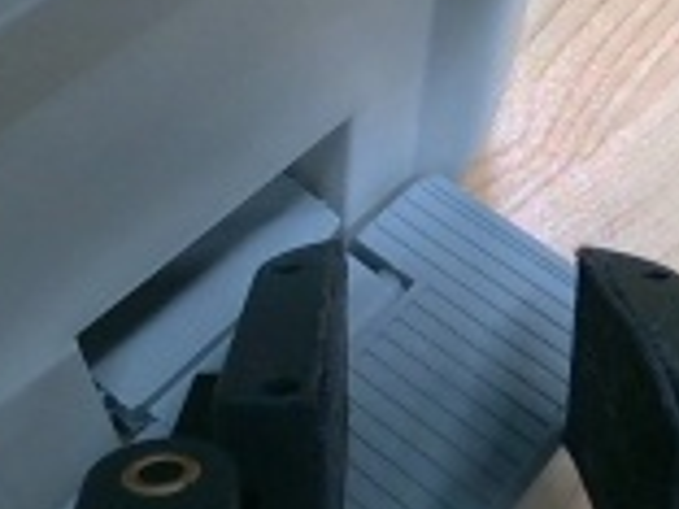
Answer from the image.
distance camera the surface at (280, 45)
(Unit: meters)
0.084 meters
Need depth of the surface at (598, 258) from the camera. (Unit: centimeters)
9.6 centimeters
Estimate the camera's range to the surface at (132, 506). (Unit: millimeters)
65 millimeters
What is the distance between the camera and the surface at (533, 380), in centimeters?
10.5 centimeters
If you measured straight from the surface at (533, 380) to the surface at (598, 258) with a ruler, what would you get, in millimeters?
17 millimeters
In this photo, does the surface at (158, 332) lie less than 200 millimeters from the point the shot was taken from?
yes
